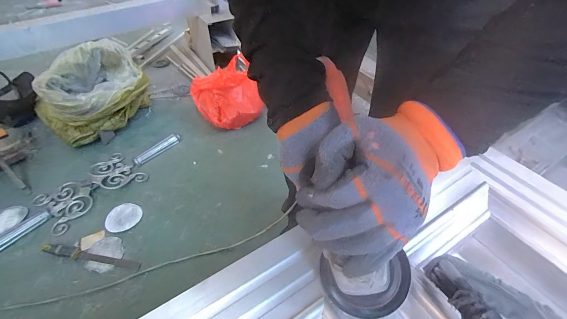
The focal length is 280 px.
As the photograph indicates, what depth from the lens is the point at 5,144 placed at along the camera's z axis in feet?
3.99

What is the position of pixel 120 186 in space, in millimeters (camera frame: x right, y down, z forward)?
(-631, 104, 1092)

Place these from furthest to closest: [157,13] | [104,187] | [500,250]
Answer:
[157,13] → [104,187] → [500,250]

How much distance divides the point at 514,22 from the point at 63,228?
1259mm

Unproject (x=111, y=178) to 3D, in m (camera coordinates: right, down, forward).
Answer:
(-0.676, 0.076, 1.108)

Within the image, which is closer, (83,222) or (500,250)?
(500,250)

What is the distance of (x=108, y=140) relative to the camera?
4.152 feet

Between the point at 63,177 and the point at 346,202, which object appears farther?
the point at 63,177

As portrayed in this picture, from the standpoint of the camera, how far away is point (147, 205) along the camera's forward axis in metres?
1.02

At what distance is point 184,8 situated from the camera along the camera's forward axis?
156.6cm

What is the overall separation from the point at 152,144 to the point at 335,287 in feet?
3.88

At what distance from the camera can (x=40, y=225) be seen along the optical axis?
3.206 feet

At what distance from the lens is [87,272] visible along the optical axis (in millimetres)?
853

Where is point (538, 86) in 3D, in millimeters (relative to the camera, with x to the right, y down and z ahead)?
(213, -61, 236)

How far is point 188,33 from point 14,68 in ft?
3.22

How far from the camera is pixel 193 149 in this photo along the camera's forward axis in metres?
1.26

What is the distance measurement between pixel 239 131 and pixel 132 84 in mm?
507

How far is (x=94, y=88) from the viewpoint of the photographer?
1.19 meters

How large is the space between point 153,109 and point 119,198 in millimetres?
608

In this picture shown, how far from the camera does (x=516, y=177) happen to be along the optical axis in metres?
0.44

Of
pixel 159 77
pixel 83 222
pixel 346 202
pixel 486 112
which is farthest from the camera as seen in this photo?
pixel 159 77

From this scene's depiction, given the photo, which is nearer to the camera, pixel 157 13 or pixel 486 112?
pixel 486 112

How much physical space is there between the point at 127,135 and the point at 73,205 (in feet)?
1.35
